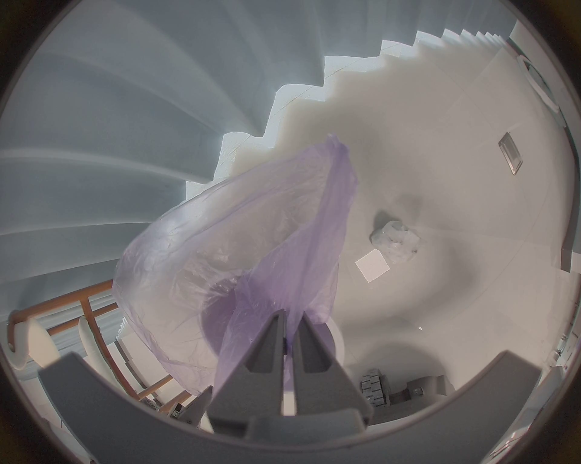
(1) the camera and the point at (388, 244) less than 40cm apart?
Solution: yes
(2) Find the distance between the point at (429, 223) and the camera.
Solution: approx. 29.9cm
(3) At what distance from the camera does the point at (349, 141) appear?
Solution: approx. 33.9cm
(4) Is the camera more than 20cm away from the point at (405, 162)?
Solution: yes
